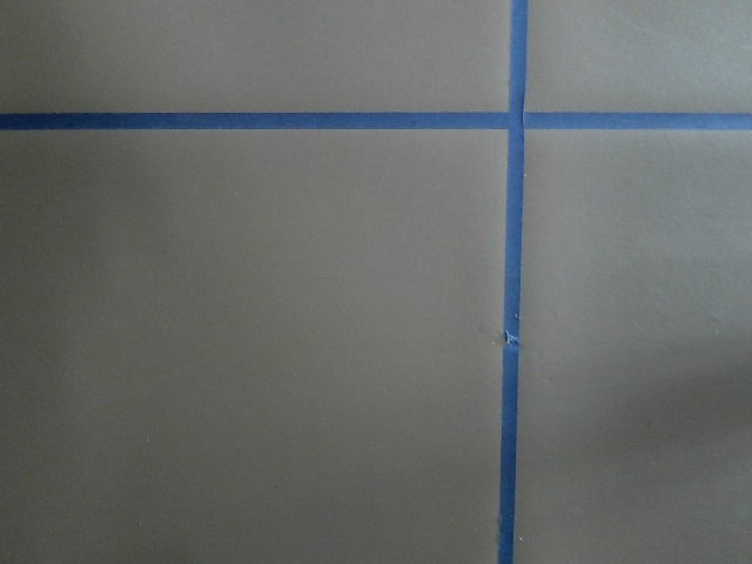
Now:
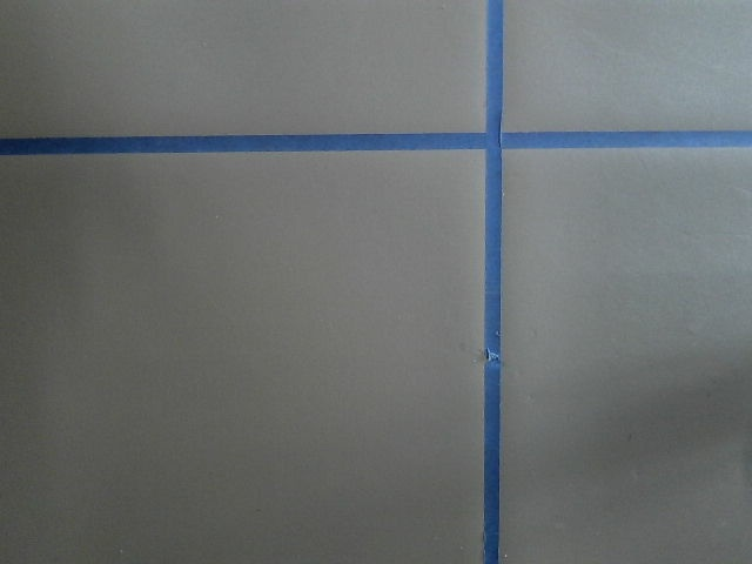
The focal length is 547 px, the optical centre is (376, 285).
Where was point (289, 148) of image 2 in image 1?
[310, 126]
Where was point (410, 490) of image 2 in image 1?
[426, 472]
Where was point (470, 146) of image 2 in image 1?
[492, 126]
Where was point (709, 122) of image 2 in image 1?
[737, 104]
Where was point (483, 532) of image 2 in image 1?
[498, 516]
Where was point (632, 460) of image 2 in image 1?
[651, 446]
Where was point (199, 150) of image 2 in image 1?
[219, 128]
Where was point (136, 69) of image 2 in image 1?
[158, 45]
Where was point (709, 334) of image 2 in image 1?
[732, 320]
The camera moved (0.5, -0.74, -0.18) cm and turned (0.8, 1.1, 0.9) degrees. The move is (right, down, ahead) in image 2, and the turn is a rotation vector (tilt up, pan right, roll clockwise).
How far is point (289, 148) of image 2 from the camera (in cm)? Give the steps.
Match in image 1: (310, 126)
Lens distortion: small
Corrected for the turn = (310, 126) rotated by (-0.8, -1.1, -0.9) degrees = (297, 135)
Parallax in y = 135 - 148 = -13 px
Pixels from centre = 135 - 285 = -150 px
Depth = (focal length * move down - pixels from centre * move ahead) / parallax = (547 * (-0.74) - (-150) * (-0.18)) / (-13) = (-404.78 - 27) / (-13) = -431.78 / (-13) = 33.2 cm
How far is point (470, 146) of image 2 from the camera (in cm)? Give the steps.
Match in image 1: (492, 126)
Lens distortion: small
Corrected for the turn = (492, 126) rotated by (-0.8, -1.1, -0.9) degrees = (478, 133)
Parallax in y = 133 - 146 = -13 px
Pixels from centre = 133 - 285 = -152 px
Depth = (focal length * move down - pixels from centre * move ahead) / parallax = (547 * (-0.74) - (-152) * (-0.18)) / (-13) = (-404.78 - 27.36) / (-13) = -432.14 / (-13) = 33.2 cm
